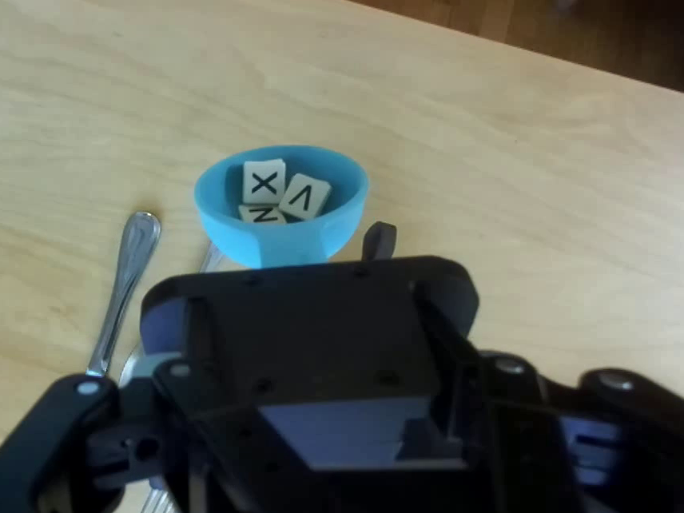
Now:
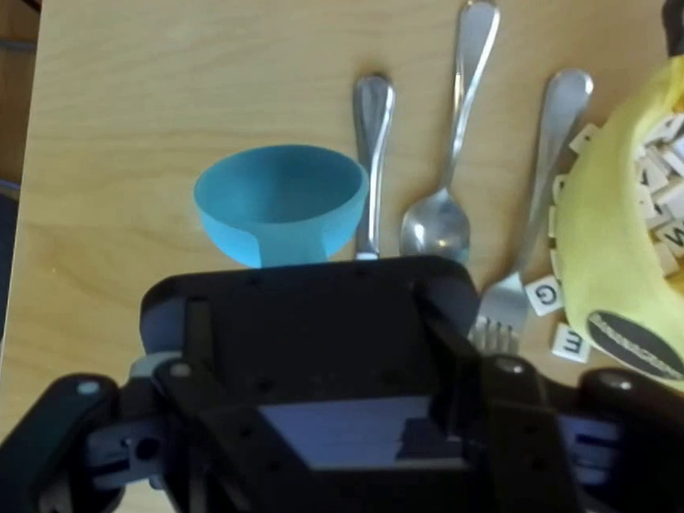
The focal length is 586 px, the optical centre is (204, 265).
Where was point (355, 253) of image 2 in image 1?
[87, 368]
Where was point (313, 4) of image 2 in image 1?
[114, 134]
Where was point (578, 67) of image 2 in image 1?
hidden
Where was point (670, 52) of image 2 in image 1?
hidden
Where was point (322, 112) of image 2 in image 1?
[95, 233]
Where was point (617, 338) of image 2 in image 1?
hidden
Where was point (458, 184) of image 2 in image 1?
hidden
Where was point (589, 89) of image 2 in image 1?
hidden
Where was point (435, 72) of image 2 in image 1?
[199, 224]
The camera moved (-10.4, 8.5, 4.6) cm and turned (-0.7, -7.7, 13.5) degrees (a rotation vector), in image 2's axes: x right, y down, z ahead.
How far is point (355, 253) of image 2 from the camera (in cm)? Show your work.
In image 1: (87, 368)
Lens distortion: small
Without the rotation = (87, 368) rotated by (0.7, 7.7, -13.5) degrees = (192, 374)
Disparity in x = 192 - 355 = -163 px
Pixels from centre = 192 - 204 = -12 px
Depth = (focal length * move right - pixels from centre * move ahead) / disparity = (586 * (-10.4) - (-12) * 4.6) / (-163) = (-6094.4 - (-55.2)) / (-163) = -6039.2 / (-163) = 37.1 cm
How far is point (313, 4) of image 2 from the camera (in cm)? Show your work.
In image 1: (114, 134)
Lens distortion: small
Without the rotation = (114, 134) rotated by (0.7, 7.7, -13.5) degrees = (164, 144)
Disparity in x = 164 - 313 = -149 px
Pixels from centre = 164 - 204 = -40 px
Depth = (focal length * move right - pixels from centre * move ahead) / disparity = (586 * (-10.4) - (-40) * 4.6) / (-149) = (-6094.4 - (-184)) / (-149) = -5910.4 / (-149) = 39.7 cm
